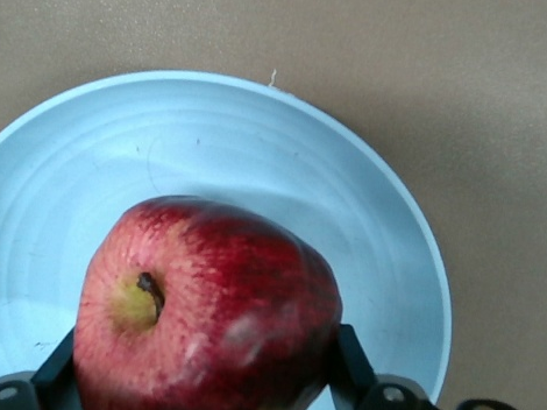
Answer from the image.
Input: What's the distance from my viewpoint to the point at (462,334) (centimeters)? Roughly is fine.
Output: 20cm
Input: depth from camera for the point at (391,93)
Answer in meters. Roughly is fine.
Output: 0.17m
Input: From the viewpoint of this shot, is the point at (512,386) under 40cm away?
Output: yes
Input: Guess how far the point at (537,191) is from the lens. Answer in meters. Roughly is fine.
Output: 0.18m
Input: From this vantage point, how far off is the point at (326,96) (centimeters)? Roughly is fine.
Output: 17cm
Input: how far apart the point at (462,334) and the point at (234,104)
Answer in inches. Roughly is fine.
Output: 5in
